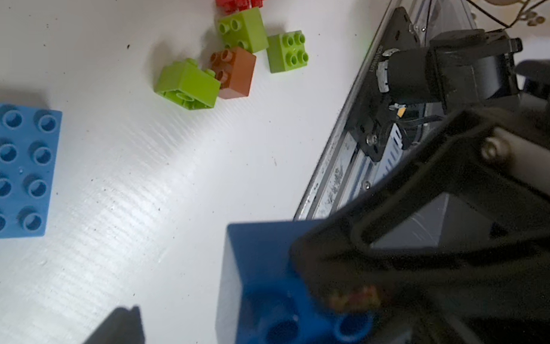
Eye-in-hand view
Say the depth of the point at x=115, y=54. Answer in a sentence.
The camera sees the point at x=115, y=54 at a depth of 255 mm.
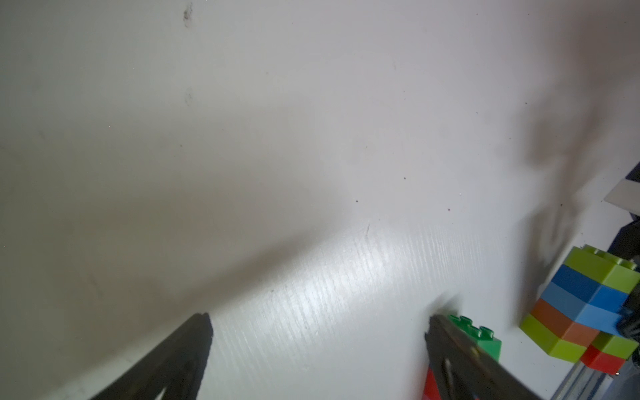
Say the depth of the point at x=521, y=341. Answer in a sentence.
The camera sees the point at x=521, y=341 at a depth of 241 mm.
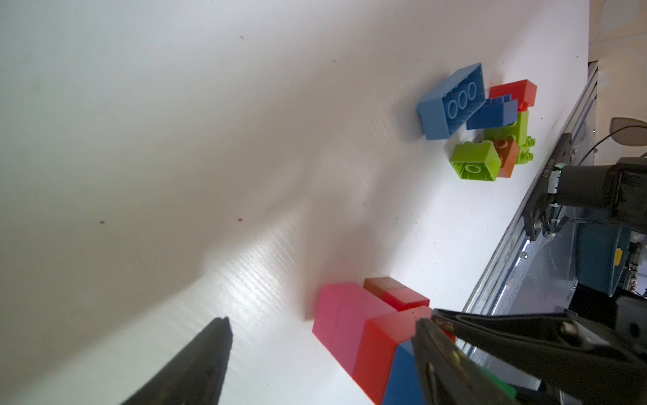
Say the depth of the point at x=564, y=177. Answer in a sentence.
The camera sees the point at x=564, y=177 at a depth of 358 mm.
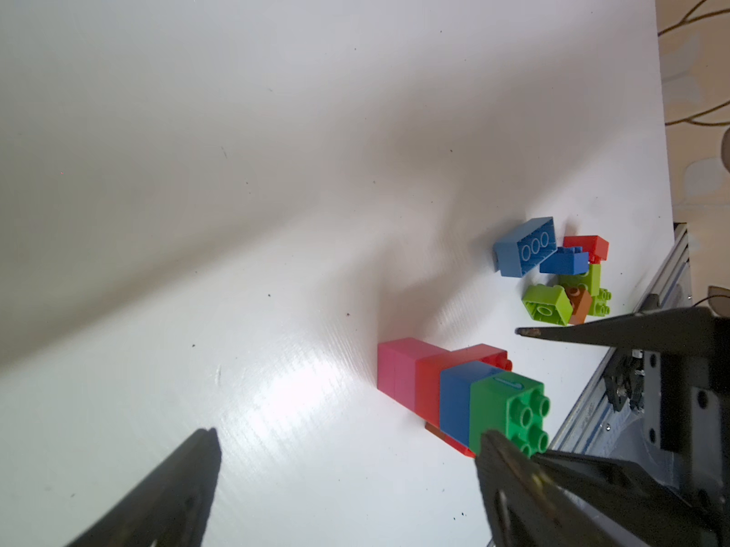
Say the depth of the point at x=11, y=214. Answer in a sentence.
The camera sees the point at x=11, y=214 at a depth of 110 mm.
